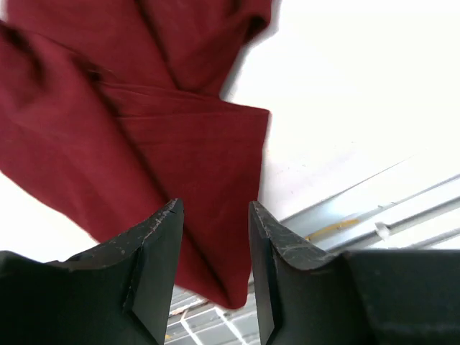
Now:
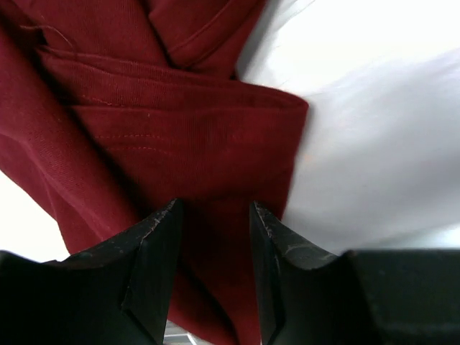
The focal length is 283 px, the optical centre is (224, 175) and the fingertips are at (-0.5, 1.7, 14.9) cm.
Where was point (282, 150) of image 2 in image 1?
[254, 144]
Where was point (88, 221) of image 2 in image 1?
[115, 206]
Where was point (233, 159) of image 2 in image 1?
[222, 153]
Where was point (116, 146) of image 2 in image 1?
[144, 145]
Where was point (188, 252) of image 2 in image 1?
[190, 227]
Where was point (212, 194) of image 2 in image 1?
[207, 180]
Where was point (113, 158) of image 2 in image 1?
[142, 153]
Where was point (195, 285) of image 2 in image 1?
[195, 254]
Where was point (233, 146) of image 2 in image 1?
[223, 141]
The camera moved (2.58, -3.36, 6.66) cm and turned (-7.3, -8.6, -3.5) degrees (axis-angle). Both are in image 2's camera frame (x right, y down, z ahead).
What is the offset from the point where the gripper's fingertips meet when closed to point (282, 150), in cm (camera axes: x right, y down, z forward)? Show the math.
Match in image 1: (254, 144)
Lens distortion: small
With the camera's turn undone = (254, 144) rotated by (7.3, 8.6, 3.5) degrees = (302, 109)
Parallax in y = 109 - 150 = -41 px
Pixels from centre = 109 - 175 = -66 px
Depth = (focal length × move down - pixels from centre × move ahead) / parallax = (283 × (-3.36) - (-66) × 6.66) / (-41) = (-950.88 - (-439.56)) / (-41) = -511.32 / (-41) = 12.5 cm
Right of the camera = (x - centre x) × depth / focal length = (282 - 224) × 12.5 / 283 = 2.6 cm
Down from the camera = (y - centre y) × depth / focal length = (150 - 175) × 12.5 / 283 = -1.1 cm
From the fingertips = (right, down, depth) - fingertips = (2.6, -1.1, 12.5) - (-0.5, 1.7, 14.9) = (3.1, -2.8, -2.4) cm
Would closing now pinch that exact spot? no
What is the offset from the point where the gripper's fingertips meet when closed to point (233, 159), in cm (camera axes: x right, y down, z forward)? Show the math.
Match in image 1: (222, 153)
Lens distortion: small
With the camera's turn undone = (222, 153) rotated by (7.3, 8.6, 3.5) degrees = (268, 117)
Parallax in y = 117 - 159 = -42 px
Pixels from centre = 117 - 175 = -58 px
Depth = (focal length × move down - pixels from centre × move ahead) / parallax = (283 × (-3.36) - (-58) × 6.66) / (-42) = (-950.88 - (-386.28)) / (-42) = -564.6 / (-42) = 13.4 cm
Right of the camera = (x - centre x) × depth / focal length = (233 - 224) × 13.4 / 283 = 0.4 cm
Down from the camera = (y - centre y) × depth / focal length = (159 - 175) × 13.4 / 283 = -0.8 cm
From the fingertips = (right, down, depth) - fingertips = (0.4, -0.8, 13.4) - (-0.5, 1.7, 14.9) = (0.9, -2.5, -1.5) cm
Would closing now pinch that exact spot? no
